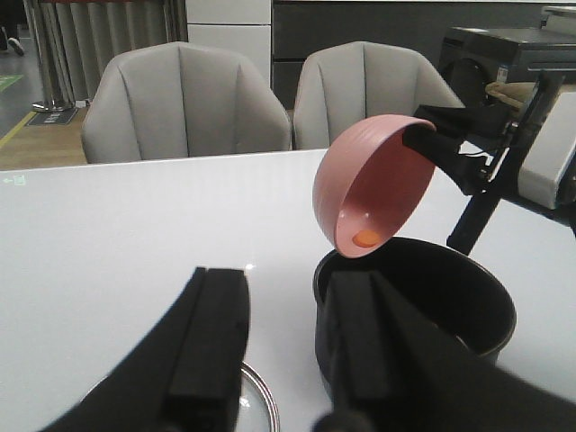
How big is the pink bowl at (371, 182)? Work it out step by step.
Physical size: about 11.7 cm
Opposite edges: (330, 240), (412, 117)
Size in the image = sqrt((412 - 330)^2 + (240 - 117)^2) = 148 px
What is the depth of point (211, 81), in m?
1.107
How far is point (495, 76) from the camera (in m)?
1.897
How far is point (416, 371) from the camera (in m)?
0.075
